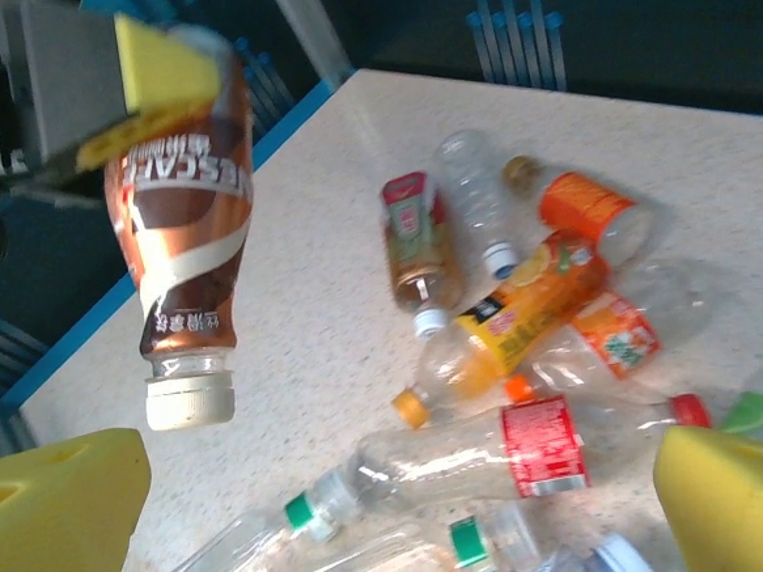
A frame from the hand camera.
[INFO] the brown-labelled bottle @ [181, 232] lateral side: left
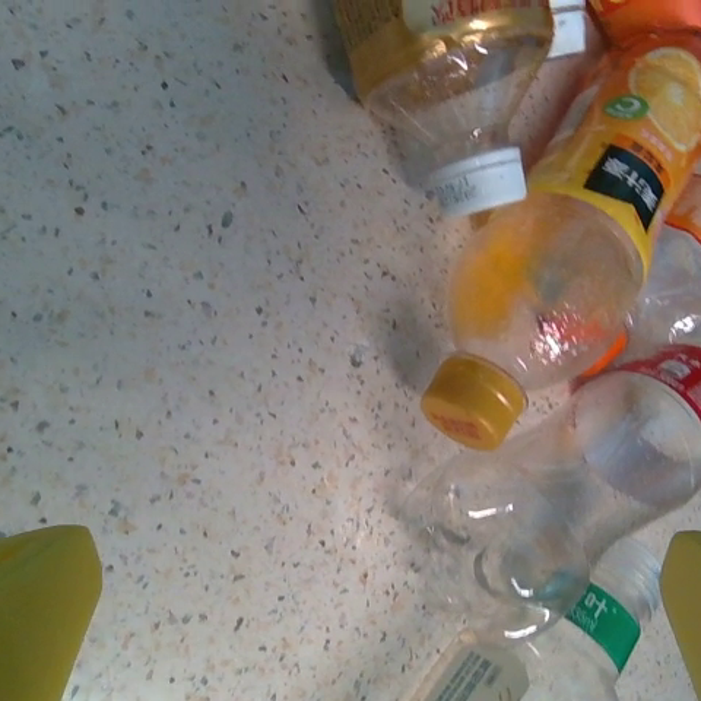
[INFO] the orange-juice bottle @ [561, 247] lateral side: right
